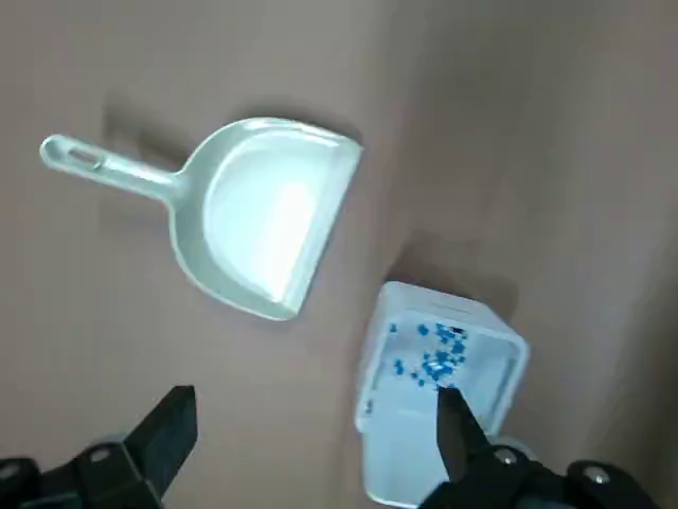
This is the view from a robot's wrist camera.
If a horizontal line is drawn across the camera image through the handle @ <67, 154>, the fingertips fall below it.
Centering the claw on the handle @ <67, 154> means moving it 0.273m left and 0.124m up.
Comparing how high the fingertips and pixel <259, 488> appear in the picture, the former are higher.
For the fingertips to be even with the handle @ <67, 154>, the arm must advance 0.269m.
